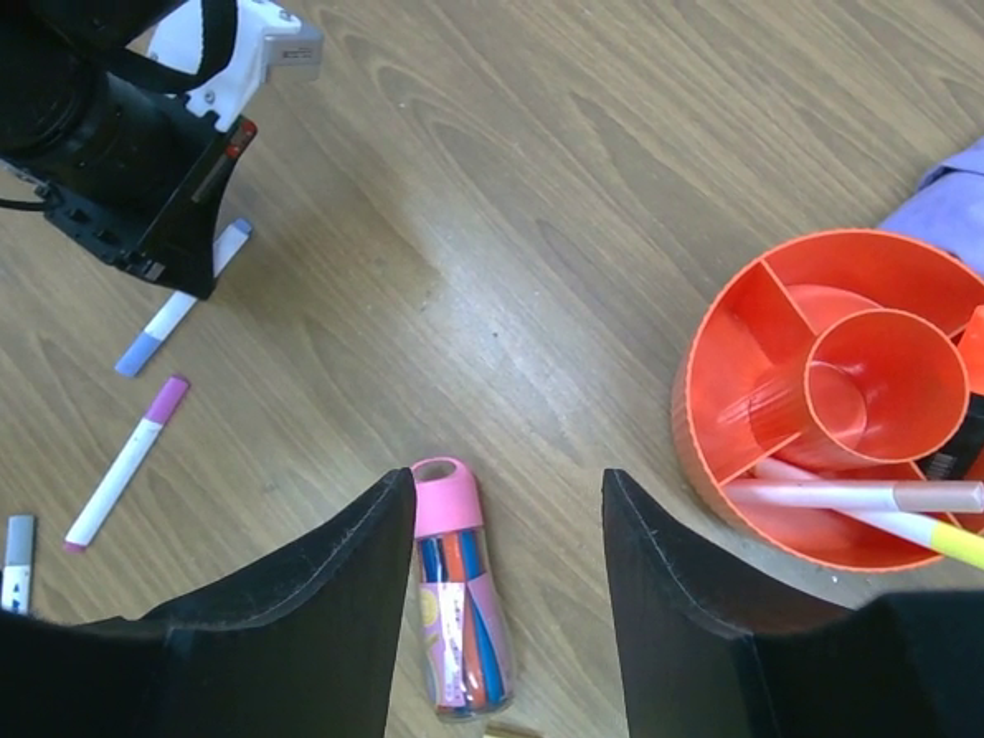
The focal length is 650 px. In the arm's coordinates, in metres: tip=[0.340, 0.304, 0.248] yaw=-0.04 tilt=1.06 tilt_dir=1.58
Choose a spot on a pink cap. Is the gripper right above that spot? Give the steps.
Pink cap: at (448, 504)
Spot straight below the gripper: (555, 507)
Error right in the picture ≈ -0.054 m
Error up in the picture ≈ 0.002 m
Picture right, in the arm's axes = (cos(yaw), sin(yaw)) = (cos(-0.04), sin(-0.04)) = (0.999, -0.040)
Picture up, in the arm's axes = (-sin(yaw), cos(yaw)) = (0.040, 0.999)
Move = error right · picture right + error up · picture up = -0.054 · (0.999, -0.040) + 0.002 · (0.040, 0.999) = (-0.054, 0.004) m
Target = tip + move = (0.340, 0.304) + (-0.054, 0.004) = (0.286, 0.308) m
Length of the move = √((-0.054)² + 0.004²) = 0.054 m
Lined up (within 0.02 m)? 0.054 ≥ 0.02, so no
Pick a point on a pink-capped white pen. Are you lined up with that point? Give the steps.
Pink-capped white pen: at (124, 461)
Spot straight below the gripper: (555, 507)
Error right in the picture ≈ -0.263 m
Error up in the picture ≈ 0.030 m
Picture right, in the arm's axes = (cos(yaw), sin(yaw)) = (cos(-0.04), sin(-0.04)) = (0.999, -0.040)
Picture up, in the arm's axes = (-sin(yaw), cos(yaw)) = (0.040, 0.999)
Move = error right · picture right + error up · picture up = -0.263 · (0.999, -0.040) + 0.030 · (0.040, 0.999) = (-0.262, 0.040) m
Target = tip + move = (0.340, 0.304) + (-0.262, 0.040) = (0.078, 0.344) m
Length of the move = √((-0.262)² + 0.040²) = 0.265 m
Lined up (within 0.02 m)? 0.265 ≥ 0.02, so no
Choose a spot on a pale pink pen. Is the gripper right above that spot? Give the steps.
Pale pink pen: at (859, 492)
Spot straight below the gripper: (555, 507)
Error right in the picture ≈ 0.135 m
Error up in the picture ≈ 0.002 m
Picture right, in the arm's axes = (cos(yaw), sin(yaw)) = (cos(-0.04), sin(-0.04)) = (0.999, -0.040)
Picture up, in the arm's axes = (-sin(yaw), cos(yaw)) = (0.040, 0.999)
Move = error right · picture right + error up · picture up = 0.135 · (0.999, -0.040) + 0.002 · (0.040, 0.999) = (0.135, -0.003) m
Target = tip + move = (0.340, 0.304) + (0.135, -0.003) = (0.475, 0.301) m
Length of the move = √(0.135² + (-0.003)²) = 0.135 m
Lined up (within 0.02 m)? 0.135 ≥ 0.02, so no
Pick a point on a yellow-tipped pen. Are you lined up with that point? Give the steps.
Yellow-tipped pen: at (925, 537)
Spot straight below the gripper: (555, 507)
Error right in the picture ≈ 0.157 m
Error up in the picture ≈ -0.017 m
Picture right, in the arm's axes = (cos(yaw), sin(yaw)) = (cos(-0.04), sin(-0.04)) = (0.999, -0.040)
Picture up, in the arm's axes = (-sin(yaw), cos(yaw)) = (0.040, 0.999)
Move = error right · picture right + error up · picture up = 0.157 · (0.999, -0.040) + (-0.017) · (0.040, 0.999) = (0.156, -0.023) m
Target = tip + move = (0.340, 0.304) + (0.156, -0.023) = (0.496, 0.281) m
Length of the move = √(0.156² + (-0.023)²) = 0.158 m
Lined up (within 0.02 m)? 0.158 ≥ 0.02, so no
